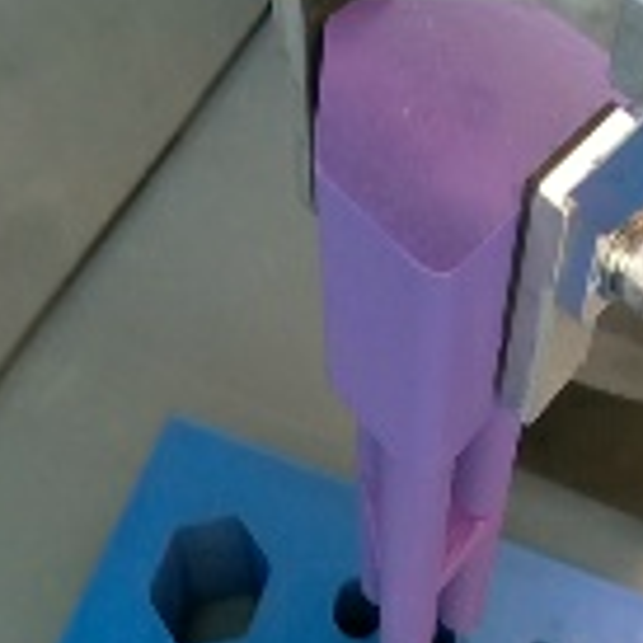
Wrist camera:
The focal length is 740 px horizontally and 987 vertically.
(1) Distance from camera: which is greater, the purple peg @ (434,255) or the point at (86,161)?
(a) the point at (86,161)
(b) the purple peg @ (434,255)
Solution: a
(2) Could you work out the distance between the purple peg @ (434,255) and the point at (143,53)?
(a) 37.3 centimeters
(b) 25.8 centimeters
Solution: a
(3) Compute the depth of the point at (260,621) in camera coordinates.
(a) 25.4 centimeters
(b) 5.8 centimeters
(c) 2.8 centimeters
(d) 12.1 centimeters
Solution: a
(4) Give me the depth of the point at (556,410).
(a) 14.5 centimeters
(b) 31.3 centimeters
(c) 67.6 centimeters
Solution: b
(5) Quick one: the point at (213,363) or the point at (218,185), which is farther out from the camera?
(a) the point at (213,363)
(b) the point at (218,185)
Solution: b
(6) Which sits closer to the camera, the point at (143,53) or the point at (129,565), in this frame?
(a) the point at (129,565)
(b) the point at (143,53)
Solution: a
